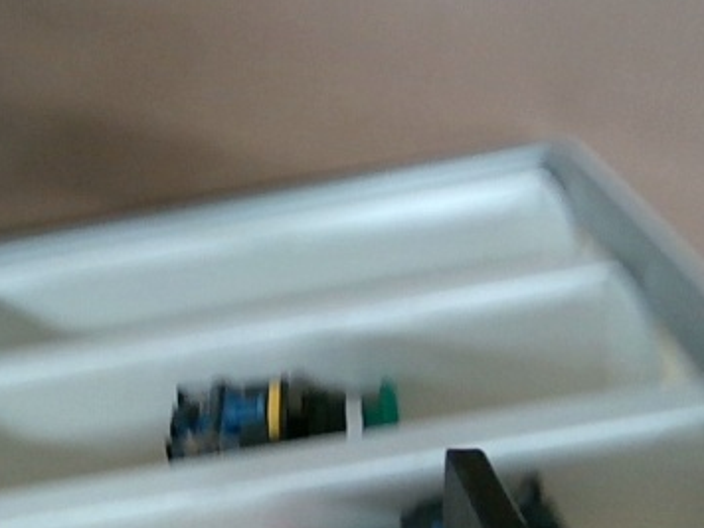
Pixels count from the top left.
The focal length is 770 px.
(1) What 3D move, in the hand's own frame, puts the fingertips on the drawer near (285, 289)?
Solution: 0.016 meters right; 0.002 meters up; 0.161 meters forward
